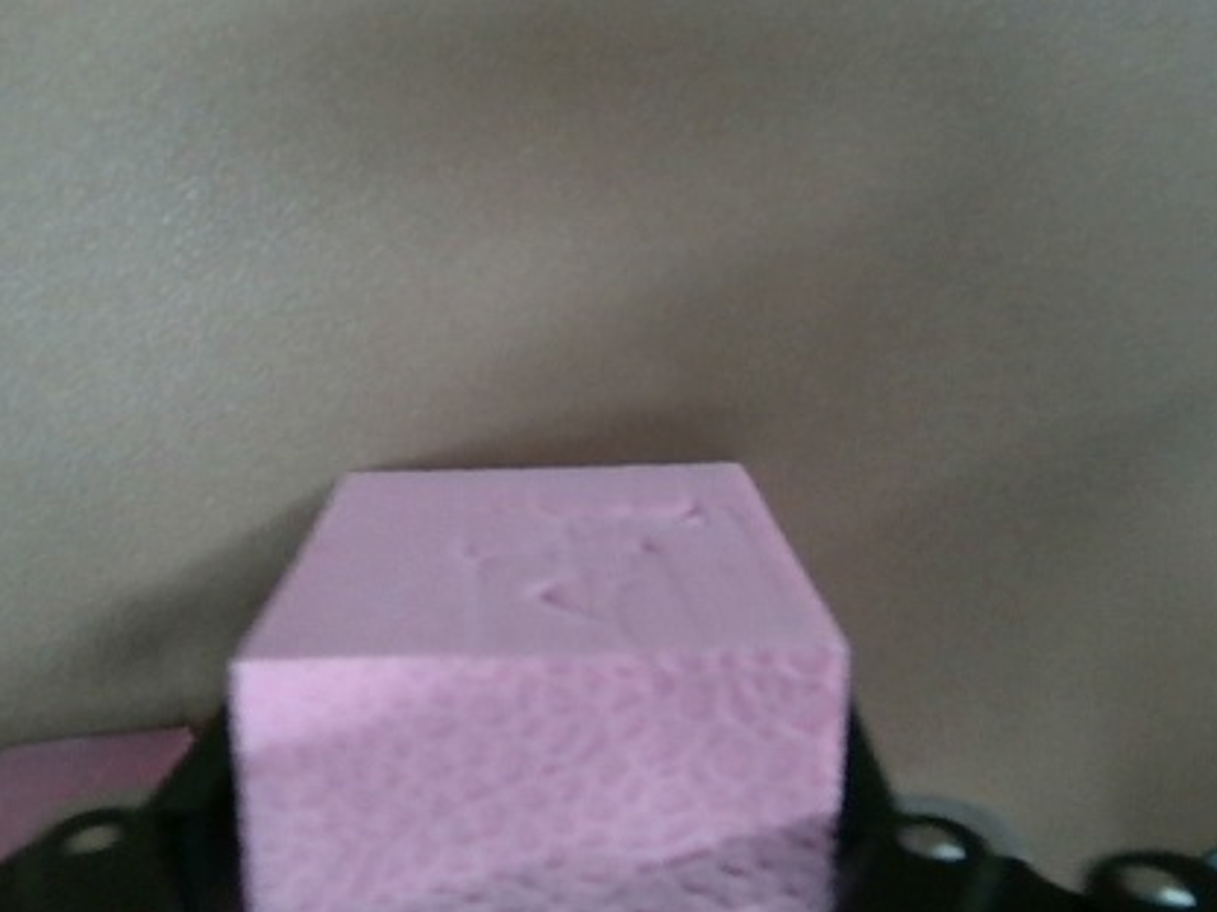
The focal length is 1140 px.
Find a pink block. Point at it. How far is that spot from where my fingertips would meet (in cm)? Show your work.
Where the fingertips would meet: at (542, 762), depth ≈ 16.4 cm
Pink block: at (541, 699), depth ≈ 11.4 cm
Ahead = object depth - fingertip depth = 11.4 - 16.4 = -5.0 cm
Right of the fingertips ≈ 0.3 cm
Down from the fingertips ≈ -2.5 cm
Distance = √(ahead² + right² + down²) = √((-5.0)² + 0.3² + (-2.5)²) = 5.6 cm
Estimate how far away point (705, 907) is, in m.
0.118
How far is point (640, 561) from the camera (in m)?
0.136
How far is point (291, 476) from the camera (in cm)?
17.0
